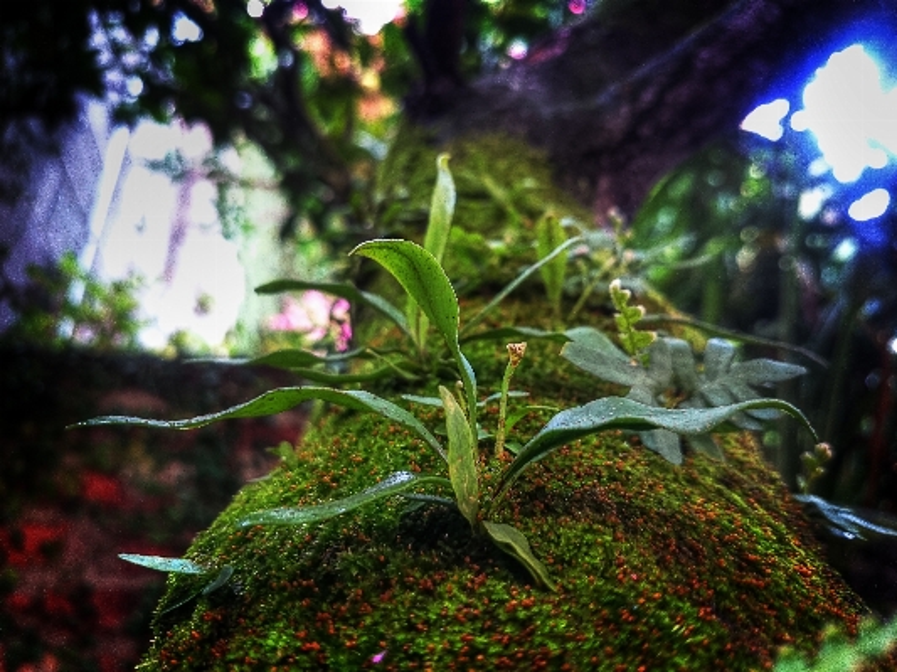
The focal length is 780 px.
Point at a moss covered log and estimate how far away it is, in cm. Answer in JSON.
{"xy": [569, 511], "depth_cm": 16.5}
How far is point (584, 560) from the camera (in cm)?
15.2
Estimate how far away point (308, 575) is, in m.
0.153
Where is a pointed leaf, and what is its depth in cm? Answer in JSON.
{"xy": [285, 405], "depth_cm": 16.3}
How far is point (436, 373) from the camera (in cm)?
23.0
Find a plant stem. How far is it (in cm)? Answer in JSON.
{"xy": [504, 401], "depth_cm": 16.6}
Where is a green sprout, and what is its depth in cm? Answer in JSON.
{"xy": [458, 418], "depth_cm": 14.4}
